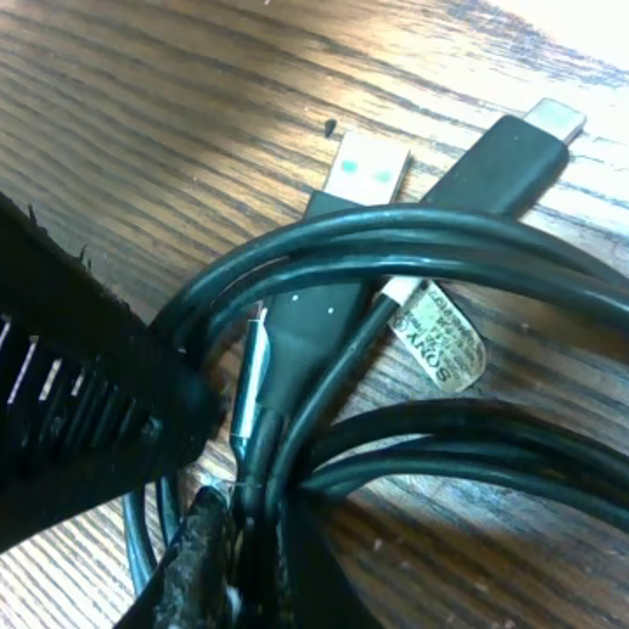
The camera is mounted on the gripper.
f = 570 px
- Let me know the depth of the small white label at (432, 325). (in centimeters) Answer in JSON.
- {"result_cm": 9.1}
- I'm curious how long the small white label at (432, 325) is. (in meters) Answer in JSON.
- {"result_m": 0.017}
